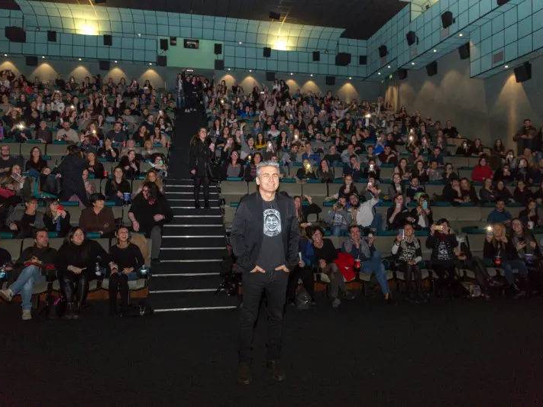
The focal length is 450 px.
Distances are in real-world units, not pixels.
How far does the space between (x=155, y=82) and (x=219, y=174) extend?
644 inches

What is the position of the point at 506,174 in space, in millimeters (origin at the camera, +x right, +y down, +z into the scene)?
(6160, -760, 11666)

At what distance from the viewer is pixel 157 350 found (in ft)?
14.4

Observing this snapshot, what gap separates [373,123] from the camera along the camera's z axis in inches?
708

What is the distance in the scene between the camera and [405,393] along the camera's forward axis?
337cm

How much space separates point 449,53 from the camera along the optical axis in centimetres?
1819

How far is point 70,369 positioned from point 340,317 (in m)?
3.28

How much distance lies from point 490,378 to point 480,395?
15.8 inches

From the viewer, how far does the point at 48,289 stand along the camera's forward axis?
6.12 m

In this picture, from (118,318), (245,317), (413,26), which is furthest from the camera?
(413,26)

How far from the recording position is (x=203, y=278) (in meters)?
7.26

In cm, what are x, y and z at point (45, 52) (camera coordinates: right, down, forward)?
(-1163, -778, 2305)

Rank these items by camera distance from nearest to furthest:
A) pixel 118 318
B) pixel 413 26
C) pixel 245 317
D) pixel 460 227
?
pixel 245 317, pixel 118 318, pixel 460 227, pixel 413 26

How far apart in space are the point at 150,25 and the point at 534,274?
22.2 meters

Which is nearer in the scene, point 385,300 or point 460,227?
point 385,300

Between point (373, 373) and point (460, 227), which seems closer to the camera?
point (373, 373)

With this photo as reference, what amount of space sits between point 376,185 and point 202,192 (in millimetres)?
3959

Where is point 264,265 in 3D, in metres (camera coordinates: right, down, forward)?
(-0.05, 0.49, 3.57)

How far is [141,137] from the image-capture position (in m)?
12.2

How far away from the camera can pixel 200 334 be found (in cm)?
495

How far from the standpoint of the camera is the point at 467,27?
1532 cm

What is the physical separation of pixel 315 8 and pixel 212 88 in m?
6.24

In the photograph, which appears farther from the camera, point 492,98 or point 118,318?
point 492,98
